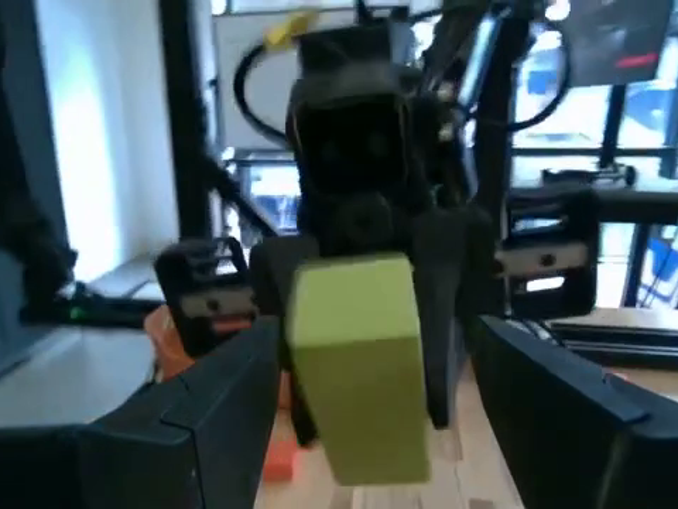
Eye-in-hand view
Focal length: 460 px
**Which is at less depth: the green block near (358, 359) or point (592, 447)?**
Point (592, 447)

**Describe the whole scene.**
A black robot arm faces the camera, with a yellow-green block in front of its gripper, while the dark fingers of the camera's own gripper reach in from both sides. Below is a light wooden surface with some orange-red objects on it. Black frame bars, cables and bright windows fill the background.

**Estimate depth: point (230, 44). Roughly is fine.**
2.79 m

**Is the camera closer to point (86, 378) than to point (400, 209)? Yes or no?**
No

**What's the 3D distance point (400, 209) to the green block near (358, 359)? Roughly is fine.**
0.10 m

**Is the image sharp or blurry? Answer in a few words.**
Blurry, with bright windows behind

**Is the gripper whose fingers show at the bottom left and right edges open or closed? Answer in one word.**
Open

